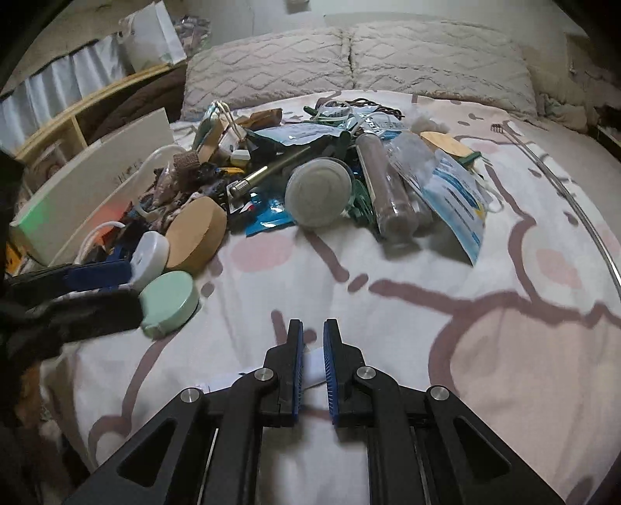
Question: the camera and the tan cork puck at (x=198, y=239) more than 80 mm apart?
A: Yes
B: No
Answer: A

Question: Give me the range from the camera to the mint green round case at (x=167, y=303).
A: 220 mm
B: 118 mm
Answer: B

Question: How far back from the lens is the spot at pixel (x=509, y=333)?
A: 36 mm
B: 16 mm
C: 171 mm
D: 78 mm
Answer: D

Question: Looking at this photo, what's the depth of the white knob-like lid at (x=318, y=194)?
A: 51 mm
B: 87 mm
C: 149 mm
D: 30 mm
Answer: C

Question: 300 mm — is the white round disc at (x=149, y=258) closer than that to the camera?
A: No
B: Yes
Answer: B

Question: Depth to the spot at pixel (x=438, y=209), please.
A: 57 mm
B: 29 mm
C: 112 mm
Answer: C

